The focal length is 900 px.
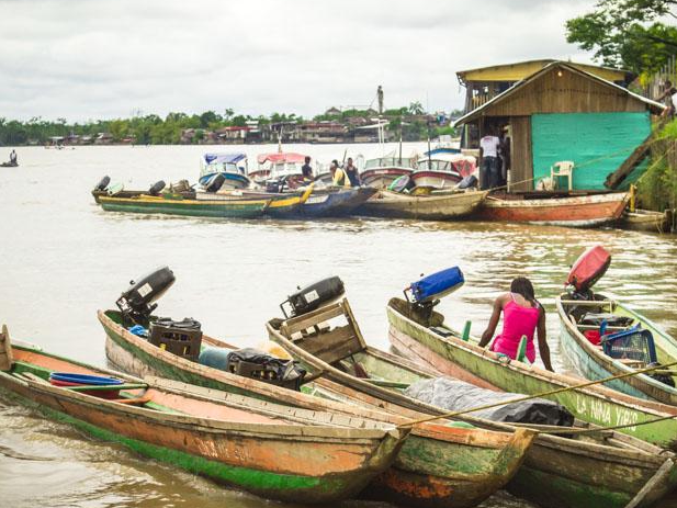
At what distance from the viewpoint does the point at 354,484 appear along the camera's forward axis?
6.10 m

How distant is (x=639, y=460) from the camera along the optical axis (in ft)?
18.8

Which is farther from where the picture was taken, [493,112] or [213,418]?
[493,112]

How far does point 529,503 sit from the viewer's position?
21.3 feet

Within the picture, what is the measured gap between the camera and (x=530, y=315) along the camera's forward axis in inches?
344

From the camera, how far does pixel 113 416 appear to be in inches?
303

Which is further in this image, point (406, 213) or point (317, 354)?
point (406, 213)

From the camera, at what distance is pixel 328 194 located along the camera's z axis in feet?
95.3

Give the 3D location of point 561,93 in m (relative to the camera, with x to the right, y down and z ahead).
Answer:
(6.43, -4.62, 25.82)

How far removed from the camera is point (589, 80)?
25806 mm

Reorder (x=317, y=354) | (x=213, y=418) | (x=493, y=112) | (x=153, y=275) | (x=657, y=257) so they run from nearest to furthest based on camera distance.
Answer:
1. (x=213, y=418)
2. (x=317, y=354)
3. (x=153, y=275)
4. (x=657, y=257)
5. (x=493, y=112)

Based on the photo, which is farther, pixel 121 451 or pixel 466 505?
pixel 121 451

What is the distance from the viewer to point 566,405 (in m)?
7.54

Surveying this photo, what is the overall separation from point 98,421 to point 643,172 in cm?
2082

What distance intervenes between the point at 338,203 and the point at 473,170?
10.1m

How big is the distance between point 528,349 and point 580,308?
210 centimetres

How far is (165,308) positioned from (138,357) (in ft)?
19.7

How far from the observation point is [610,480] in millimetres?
5842

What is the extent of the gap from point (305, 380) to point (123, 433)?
1638 mm

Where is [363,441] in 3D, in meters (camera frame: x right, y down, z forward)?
(0.16, 1.22, 5.86)

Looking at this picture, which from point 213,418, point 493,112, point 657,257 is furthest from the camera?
point 493,112

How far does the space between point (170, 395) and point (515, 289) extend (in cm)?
348

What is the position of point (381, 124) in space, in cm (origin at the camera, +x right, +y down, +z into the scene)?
(227, -687, 4743)
